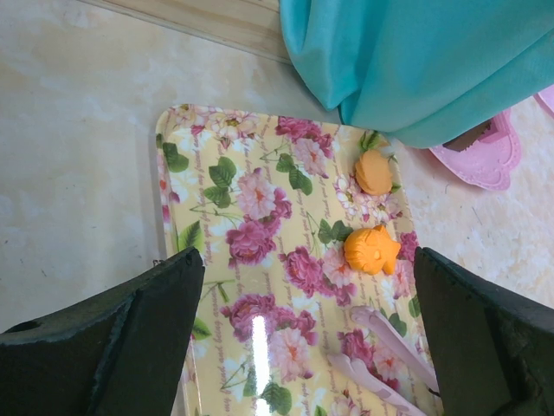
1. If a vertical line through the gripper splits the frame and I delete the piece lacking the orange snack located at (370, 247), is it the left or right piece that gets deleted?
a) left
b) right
a) left
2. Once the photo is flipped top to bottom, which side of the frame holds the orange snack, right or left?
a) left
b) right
b) right
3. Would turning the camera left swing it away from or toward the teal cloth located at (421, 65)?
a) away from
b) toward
a) away from
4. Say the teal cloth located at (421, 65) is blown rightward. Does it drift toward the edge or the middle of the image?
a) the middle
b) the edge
b) the edge
